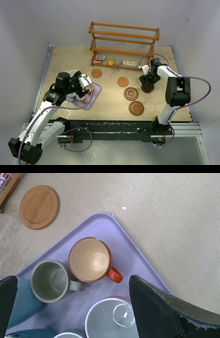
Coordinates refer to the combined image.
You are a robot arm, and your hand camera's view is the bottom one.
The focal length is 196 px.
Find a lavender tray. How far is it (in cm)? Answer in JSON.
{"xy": [131, 263], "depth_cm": 31.2}
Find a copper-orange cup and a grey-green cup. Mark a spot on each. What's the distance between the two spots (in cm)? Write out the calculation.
Copper-orange cup: pixel (90, 259), depth ≈ 32.7 cm
Grey-green cup: pixel (49, 281), depth ≈ 34.6 cm
Difference across the image ≈ 8.2 cm
Depth difference = 34.6 - 32.7 = 1.9 cm
Distance = √(difference across the image² + depth difference²) = √(8.2² + 1.9²) = 8.4 cm
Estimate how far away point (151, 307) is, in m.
0.103
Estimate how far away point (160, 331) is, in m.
0.091
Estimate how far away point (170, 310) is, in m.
0.083
